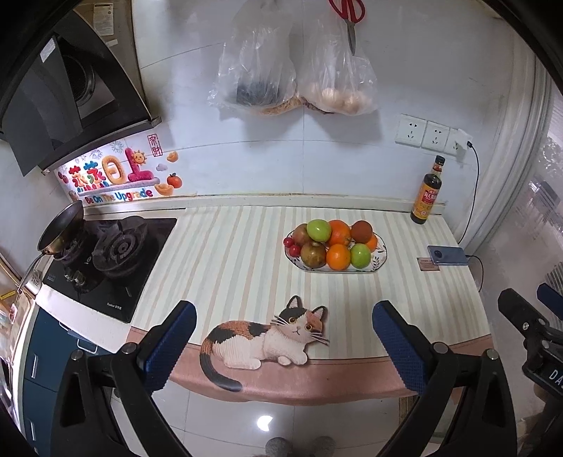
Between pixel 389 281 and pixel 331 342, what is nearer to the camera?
pixel 331 342

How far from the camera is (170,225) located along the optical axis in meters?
0.677

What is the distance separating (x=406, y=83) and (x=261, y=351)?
727 mm

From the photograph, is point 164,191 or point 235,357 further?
point 164,191

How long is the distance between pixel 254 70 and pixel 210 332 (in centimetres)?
55.8

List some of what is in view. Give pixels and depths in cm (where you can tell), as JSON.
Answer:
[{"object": "wall sticker", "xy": [116, 196], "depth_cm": 72.2}, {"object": "glossy white floor tiles", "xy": [264, 422], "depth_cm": 80.6}, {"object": "black gas hob", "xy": [116, 260], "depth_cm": 53.9}, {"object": "black slanted extractor hood", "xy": [52, 105]}]

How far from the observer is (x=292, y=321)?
45.0cm

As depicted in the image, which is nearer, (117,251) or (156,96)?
(156,96)

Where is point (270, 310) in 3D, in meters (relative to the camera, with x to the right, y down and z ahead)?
(-0.029, 0.162, 0.471)

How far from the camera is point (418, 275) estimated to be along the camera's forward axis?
0.506 metres

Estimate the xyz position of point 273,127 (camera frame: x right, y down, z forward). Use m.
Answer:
(-0.026, -0.300, 0.525)

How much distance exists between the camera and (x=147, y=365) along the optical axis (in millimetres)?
61

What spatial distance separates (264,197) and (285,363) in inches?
19.73

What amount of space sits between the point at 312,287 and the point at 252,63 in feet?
1.673

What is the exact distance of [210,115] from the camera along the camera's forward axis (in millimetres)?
497

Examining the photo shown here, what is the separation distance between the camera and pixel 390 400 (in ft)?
2.724

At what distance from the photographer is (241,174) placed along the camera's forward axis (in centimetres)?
64.8

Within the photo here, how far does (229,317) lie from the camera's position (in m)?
0.460
